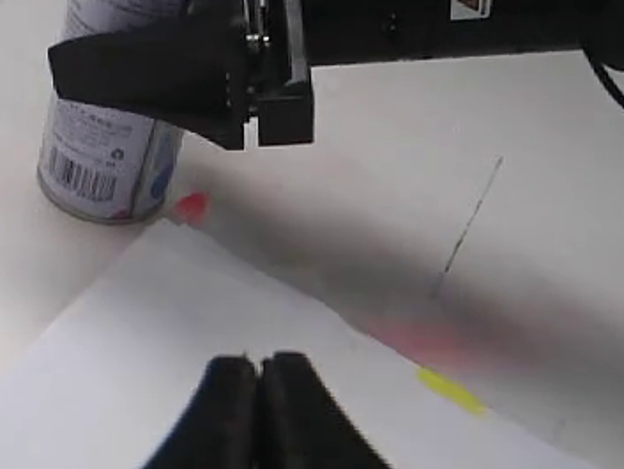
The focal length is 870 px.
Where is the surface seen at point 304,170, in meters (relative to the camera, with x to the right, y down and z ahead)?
(-0.004, -0.035, 0.478)

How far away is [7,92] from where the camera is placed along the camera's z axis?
17.41 inches

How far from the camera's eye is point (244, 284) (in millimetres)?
387

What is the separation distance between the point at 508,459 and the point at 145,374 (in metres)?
0.152

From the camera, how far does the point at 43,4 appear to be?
518 millimetres

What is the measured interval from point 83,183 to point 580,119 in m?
0.391

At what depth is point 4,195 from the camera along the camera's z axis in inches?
15.19

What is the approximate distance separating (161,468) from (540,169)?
50.7 centimetres

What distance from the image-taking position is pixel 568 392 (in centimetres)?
41.2

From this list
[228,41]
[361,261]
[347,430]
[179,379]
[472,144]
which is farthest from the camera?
[472,144]

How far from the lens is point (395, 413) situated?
0.362m

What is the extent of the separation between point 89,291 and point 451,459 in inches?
6.33

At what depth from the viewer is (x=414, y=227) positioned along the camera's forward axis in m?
0.470

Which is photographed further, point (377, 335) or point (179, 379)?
point (377, 335)

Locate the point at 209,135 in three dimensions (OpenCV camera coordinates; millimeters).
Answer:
(-39, -38, 329)

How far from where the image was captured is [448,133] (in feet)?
1.832

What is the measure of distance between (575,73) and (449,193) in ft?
0.816

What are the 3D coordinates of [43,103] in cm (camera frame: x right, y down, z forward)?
(-14.0, -6.8, 44.6)

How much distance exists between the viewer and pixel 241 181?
45.1 centimetres

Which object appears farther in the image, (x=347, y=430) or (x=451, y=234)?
(x=451, y=234)

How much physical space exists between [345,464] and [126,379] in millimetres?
252

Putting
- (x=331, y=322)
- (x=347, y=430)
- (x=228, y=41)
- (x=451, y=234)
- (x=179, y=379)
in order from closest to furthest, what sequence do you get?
(x=347, y=430), (x=228, y=41), (x=179, y=379), (x=331, y=322), (x=451, y=234)

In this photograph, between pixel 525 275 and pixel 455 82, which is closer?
pixel 525 275
